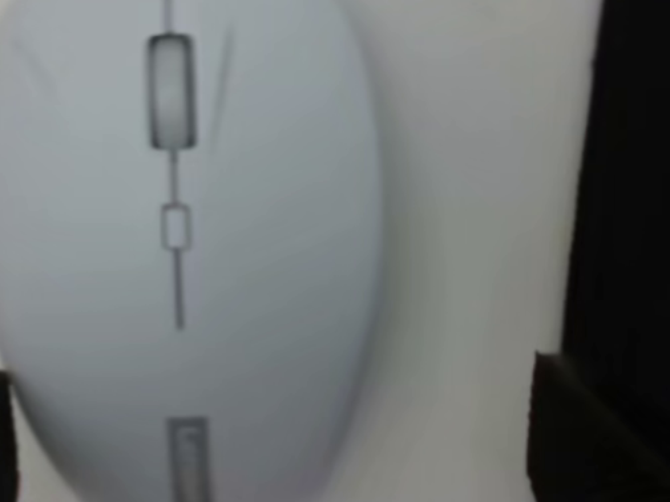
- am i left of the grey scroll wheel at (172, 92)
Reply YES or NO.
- NO
